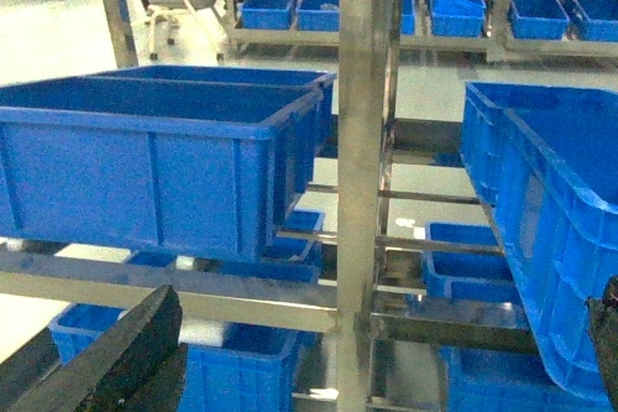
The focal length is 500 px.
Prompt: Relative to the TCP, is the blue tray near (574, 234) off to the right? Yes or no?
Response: Yes.

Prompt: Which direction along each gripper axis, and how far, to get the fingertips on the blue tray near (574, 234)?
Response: Right: 179 mm, down: 169 mm and forward: 258 mm.

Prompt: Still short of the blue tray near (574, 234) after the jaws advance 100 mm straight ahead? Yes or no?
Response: Yes.

